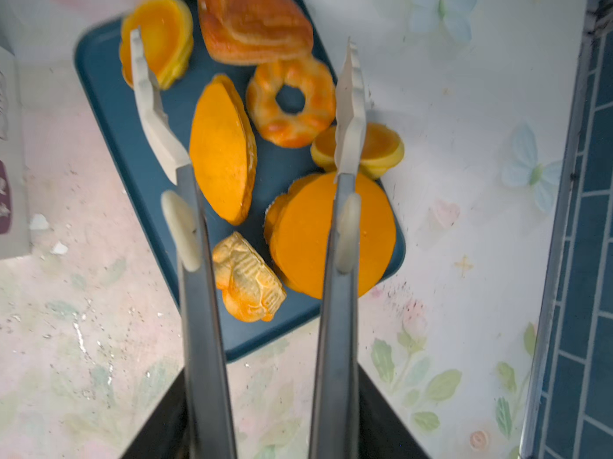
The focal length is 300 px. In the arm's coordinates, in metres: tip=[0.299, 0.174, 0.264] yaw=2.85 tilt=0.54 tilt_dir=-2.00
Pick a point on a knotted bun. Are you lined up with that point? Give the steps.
Knotted bun: pixel (247, 276)
Spot straight below the gripper: (248, 284)
Error right in the picture ≈ -0.001 m
Error up in the picture ≈ 0.006 m
Picture right, in the arm's axes = (cos(yaw), sin(yaw)) = (cos(2.85), sin(2.85)) = (-0.958, 0.287)
Picture up, in the arm's axes = (-sin(yaw), cos(yaw)) = (-0.287, -0.958)
Move = error right * picture right + error up * picture up = -0.001 * (-0.958, 0.287) + 0.006 * (-0.287, -0.958) = (-0.001, -0.006) m
Goal = tip + move = (0.299, 0.174) + (-0.001, -0.006) = (0.298, 0.168) m
Distance to move = sqrt((-0.001)^2 + (-0.006)^2) = 0.006 m
Lined up (within 0.02 m)? 0.006 < 0.02, so yes
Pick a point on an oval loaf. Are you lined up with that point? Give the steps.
Oval loaf: pixel (221, 147)
Spot straight below the gripper: (248, 284)
Error right in the picture ≈ -0.026 m
Error up in the picture ≈ 0.121 m
Picture right, in the arm's axes = (cos(yaw), sin(yaw)) = (cos(2.85), sin(2.85)) = (-0.958, 0.287)
Picture up, in the arm's axes = (-sin(yaw), cos(yaw)) = (-0.287, -0.958)
Move = error right * picture right + error up * picture up = -0.026 * (-0.958, 0.287) + 0.121 * (-0.287, -0.958) = (-0.010, -0.123) m
Goal = tip + move = (0.299, 0.174) + (-0.010, -0.123) = (0.289, 0.051) m
Distance to move = sqrt((-0.010)^2 + (-0.123)^2) = 0.123 m
Lined up (within 0.02 m)? 0.123 >= 0.02, so no
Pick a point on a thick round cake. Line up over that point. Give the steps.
Thick round cake: pixel (298, 234)
Spot straight below the gripper: (248, 284)
Error right in the picture ≈ 0.043 m
Error up in the picture ≈ 0.040 m
Picture right, in the arm's axes = (cos(yaw), sin(yaw)) = (cos(2.85), sin(2.85)) = (-0.958, 0.287)
Picture up, in the arm's axes = (-sin(yaw), cos(yaw)) = (-0.287, -0.958)
Move = error right * picture right + error up * picture up = 0.043 * (-0.958, 0.287) + 0.040 * (-0.287, -0.958) = (-0.053, -0.026) m
Goal = tip + move = (0.299, 0.174) + (-0.053, -0.026) = (0.246, 0.148) m
Distance to move = sqrt((-0.053)^2 + (-0.026)^2) = 0.059 m
Lined up to begin with (within 0.02 m)? 0.059 >= 0.02, so no
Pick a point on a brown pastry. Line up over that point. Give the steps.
Brown pastry: pixel (249, 15)
Spot straight below the gripper: (248, 284)
Error right in the picture ≈ 0.002 m
Error up in the picture ≈ 0.245 m
Picture right, in the arm's axes = (cos(yaw), sin(yaw)) = (cos(2.85), sin(2.85)) = (-0.958, 0.287)
Picture up, in the arm's axes = (-sin(yaw), cos(yaw)) = (-0.287, -0.958)
Move = error right * picture right + error up * picture up = 0.002 * (-0.958, 0.287) + 0.245 * (-0.287, -0.958) = (-0.072, -0.234) m
Goal = tip + move = (0.299, 0.174) + (-0.072, -0.234) = (0.227, -0.060) m
Distance to move = sqrt((-0.072)^2 + (-0.234)^2) = 0.245 m
Lined up to begin with (within 0.02 m)? 0.245 >= 0.02, so no
